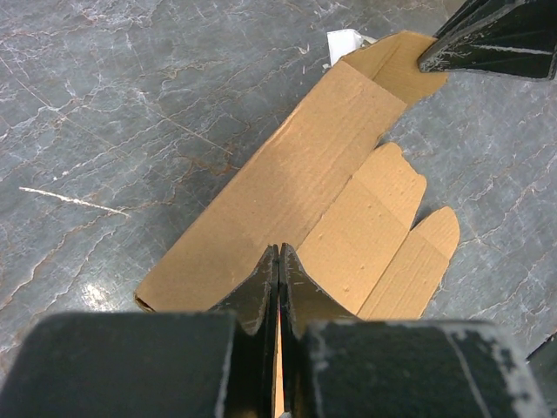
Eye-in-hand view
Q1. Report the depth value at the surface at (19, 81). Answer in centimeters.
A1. 22.7

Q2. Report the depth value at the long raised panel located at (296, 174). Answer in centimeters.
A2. 17.9

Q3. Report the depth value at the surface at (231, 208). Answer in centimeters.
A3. 16.8

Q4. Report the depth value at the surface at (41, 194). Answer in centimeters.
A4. 22.5

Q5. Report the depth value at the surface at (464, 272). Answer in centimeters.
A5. 33.8

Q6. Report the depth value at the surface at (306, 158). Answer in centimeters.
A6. 18.3

